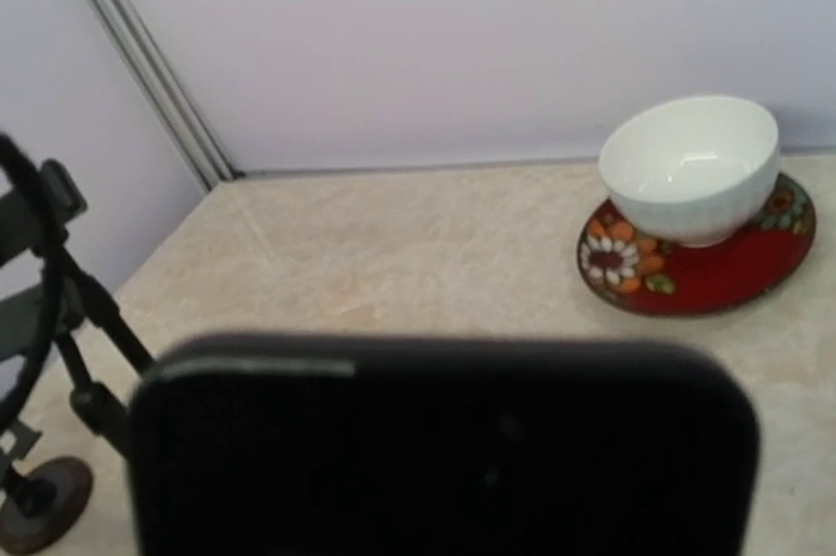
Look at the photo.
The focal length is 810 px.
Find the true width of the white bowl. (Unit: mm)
114 millimetres.

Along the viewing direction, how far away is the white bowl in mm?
533 millimetres.

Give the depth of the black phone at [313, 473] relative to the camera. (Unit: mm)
84 millimetres.

